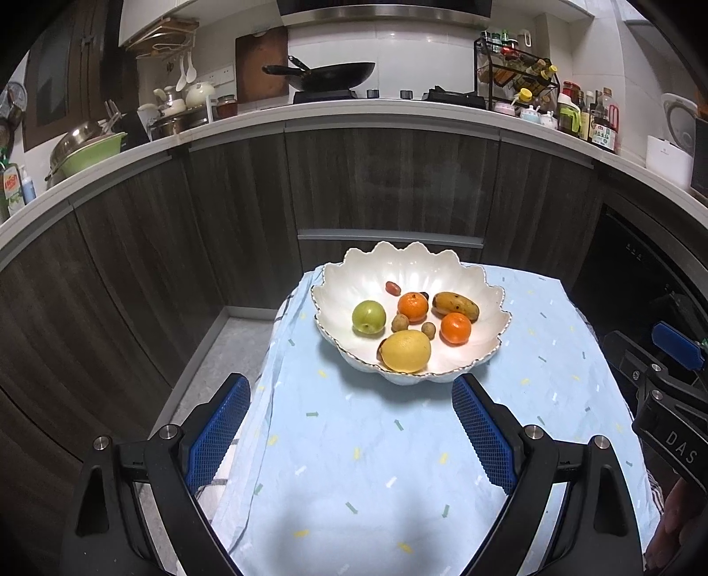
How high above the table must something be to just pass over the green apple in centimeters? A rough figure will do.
roughly 5 cm
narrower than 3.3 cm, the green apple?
nope
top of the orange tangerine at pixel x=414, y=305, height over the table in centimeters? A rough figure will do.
roughly 4 cm
